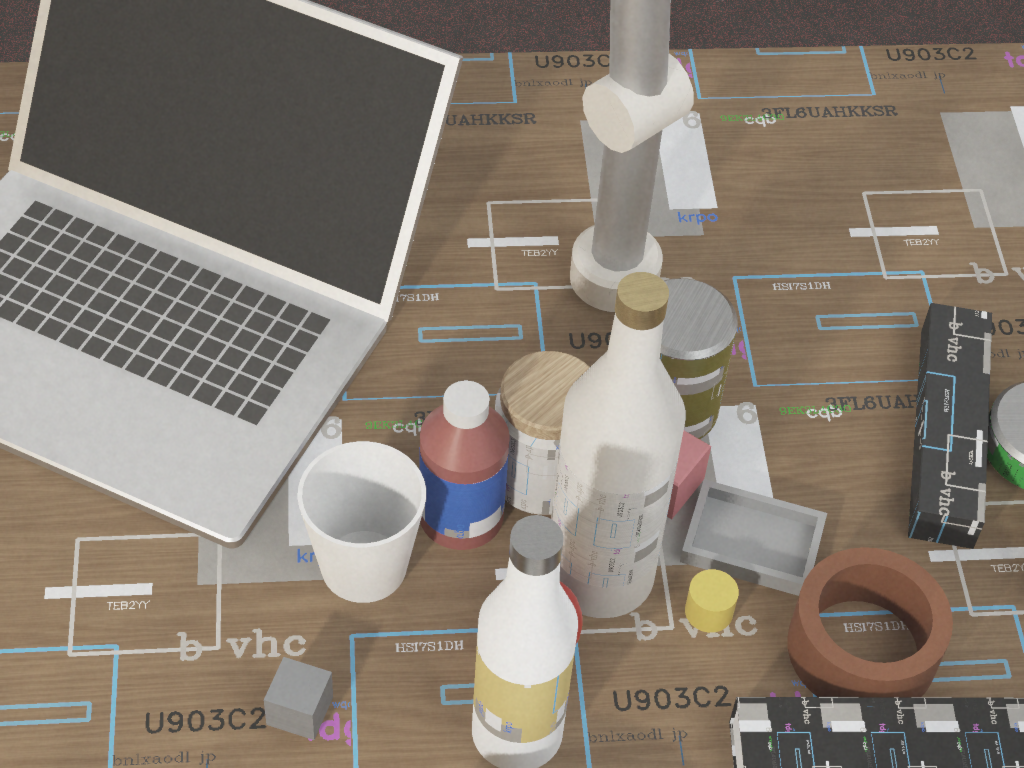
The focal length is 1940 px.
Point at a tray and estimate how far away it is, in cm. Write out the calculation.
Location: (753, 537)
Edges: (691, 520), (816, 555)
Apparent span = √((816 - 691)² + (555 - 520)²) = 130 px
Physical span ≈ 9.0 cm
Distance from the camera = focal length · physical span / apparent span = 1940 · 9.0 / 130 = 134.3 cm
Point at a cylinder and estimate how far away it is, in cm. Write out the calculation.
Location: (711, 600)
Edges: (704, 630), (719, 570)
Apparent span = √((719 - 704)² + (630 - 570)²) = 62 px
Physical span ≈ 4.2 cm
Distance from the camera = focal length · physical span / apparent span = 1940 · 4.2 / 62 = 131.4 cm
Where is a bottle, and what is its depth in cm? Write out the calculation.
Location: (464, 468)
Edges: (419, 463), (506, 467)
Apparent span = √((506 - 419)² + (467 - 463)²) = 87 px
Physical span ≈ 5.9 cm
Distance from the camera = focal length · physical span / apparent span = 1940 · 5.9 / 87 = 131.6 cm
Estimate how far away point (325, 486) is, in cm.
131.2
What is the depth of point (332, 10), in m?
1.421
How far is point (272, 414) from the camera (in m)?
1.409
